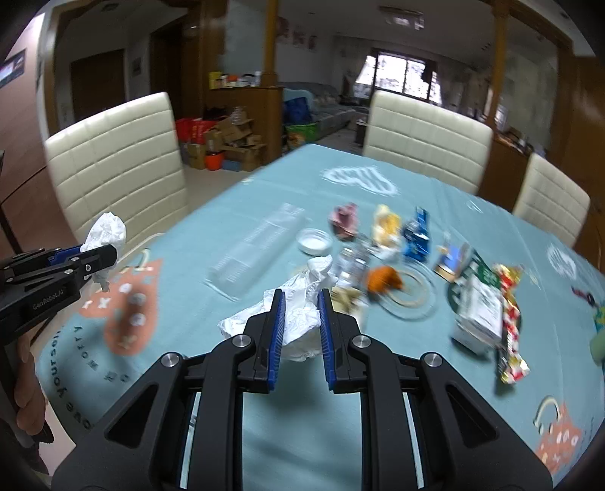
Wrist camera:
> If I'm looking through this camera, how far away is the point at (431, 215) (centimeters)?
It's 38.5 centimeters away.
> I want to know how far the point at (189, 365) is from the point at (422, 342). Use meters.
Around 0.217 meters.
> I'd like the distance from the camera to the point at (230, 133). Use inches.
Depth: 80.3 inches.
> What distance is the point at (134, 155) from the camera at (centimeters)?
I'd estimate 46.9 centimeters.
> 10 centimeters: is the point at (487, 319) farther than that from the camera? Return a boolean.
true
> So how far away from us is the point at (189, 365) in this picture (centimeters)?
Roughly 6.6 centimeters.
